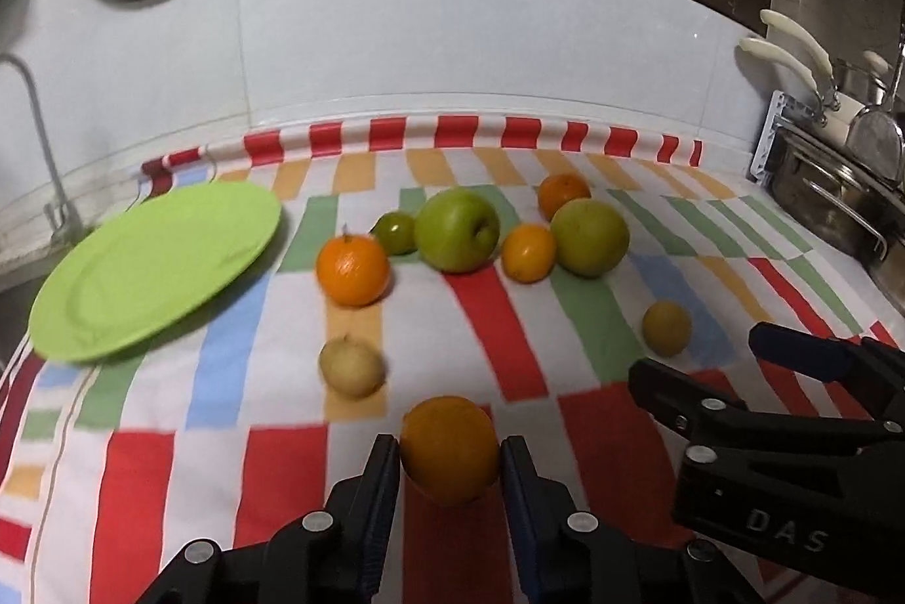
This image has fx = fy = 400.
In camera coordinates, the orange near (448, 442) has a depth of 0.109 m.
The breadth of the green apple near (459, 228) is about 0.049 m.
The estimated depth of the green apple near (459, 228) from the camera is 0.211 m.
Along the camera's viewing axis, the green plate is 0.246 m out.
